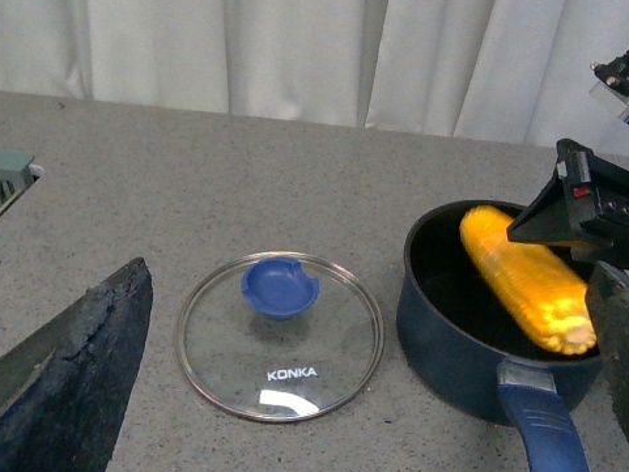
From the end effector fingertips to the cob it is 27.1 centimeters.
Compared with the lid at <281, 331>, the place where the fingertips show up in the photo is higher.
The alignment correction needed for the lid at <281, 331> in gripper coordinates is 3.8 centimeters left and 25.1 centimeters down.
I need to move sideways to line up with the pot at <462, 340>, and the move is 8.3 centimeters right.
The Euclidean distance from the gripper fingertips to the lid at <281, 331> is 34.1 centimeters.
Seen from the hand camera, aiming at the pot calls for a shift down.
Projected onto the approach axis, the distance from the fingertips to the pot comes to 15.8 centimeters.
